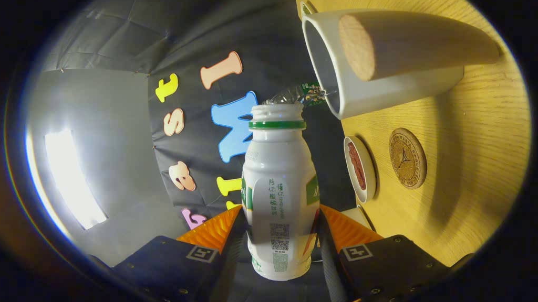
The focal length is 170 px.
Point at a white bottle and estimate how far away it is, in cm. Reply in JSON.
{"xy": [279, 190], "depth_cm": 9.5}
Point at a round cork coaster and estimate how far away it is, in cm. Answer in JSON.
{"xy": [407, 158], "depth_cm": 18.3}
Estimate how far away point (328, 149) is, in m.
0.735
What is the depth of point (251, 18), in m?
0.716
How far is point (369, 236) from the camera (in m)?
0.077
